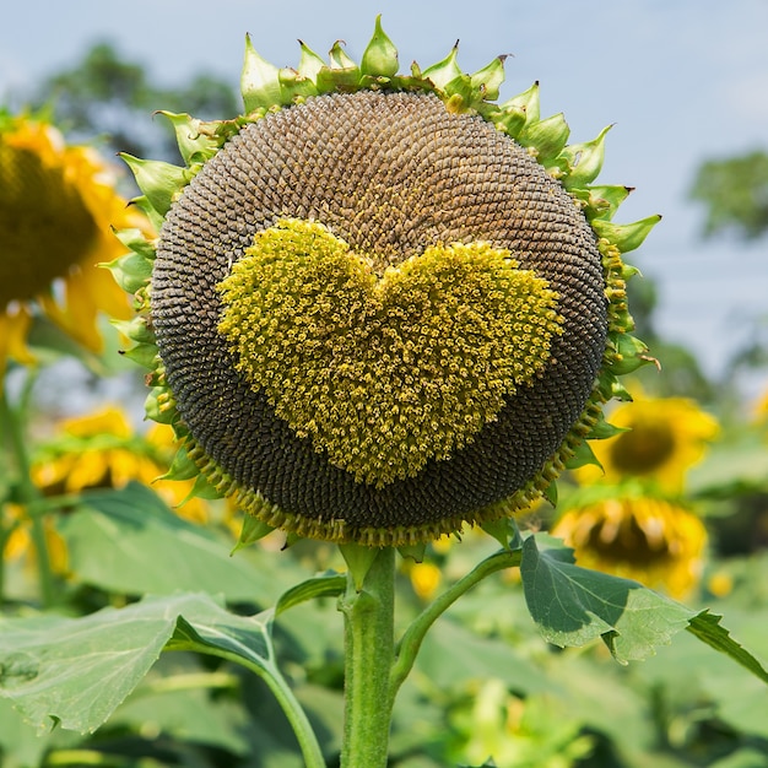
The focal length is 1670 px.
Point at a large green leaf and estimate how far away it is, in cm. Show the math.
Pixel: (158, 550)
Edges: (63, 523), (279, 584)
Size in pixels = √((279 − 63)² + (584 − 523)²) = 224 px
True size ≈ 15.4 cm
Depth = focal length × true size / size in pixels = 1670 × 15.4 / 224 = 114.8 cm
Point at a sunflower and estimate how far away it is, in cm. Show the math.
Pixel: (380, 296)
Edges: (115, 274), (627, 314)
Size in pixels = √((627 − 115)² + (314 − 274)²) = 514 px
True size ≈ 21.3 cm
Depth = focal length × true size / size in pixels = 1670 × 21.3 / 514 = 69.2 cm
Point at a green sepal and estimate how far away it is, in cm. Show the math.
Pixel: (259, 81)
Edges: (248, 34), (265, 108)
Size in pixels = √((265 − 248)² + (108 − 34)²) = 76 px
True size ≈ 3.3 cm
Depth = focal length × true size / size in pixels = 1670 × 3.3 / 76 = 72.5 cm
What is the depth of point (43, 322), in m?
1.375
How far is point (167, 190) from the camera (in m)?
0.732
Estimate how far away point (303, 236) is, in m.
0.675
